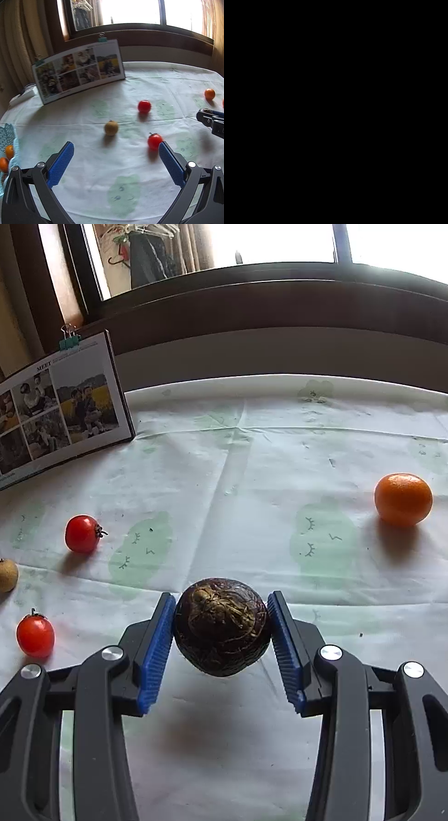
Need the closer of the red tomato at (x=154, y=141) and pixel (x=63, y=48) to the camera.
the red tomato at (x=154, y=141)

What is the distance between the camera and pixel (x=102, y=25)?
58.3 cm

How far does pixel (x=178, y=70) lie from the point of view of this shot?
36.3 cm

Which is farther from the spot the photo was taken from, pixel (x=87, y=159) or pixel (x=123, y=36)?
pixel (x=123, y=36)

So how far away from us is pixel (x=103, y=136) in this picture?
19.1 cm

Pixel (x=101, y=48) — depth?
28.6 cm

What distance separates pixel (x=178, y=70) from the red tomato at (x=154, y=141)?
38.1 cm

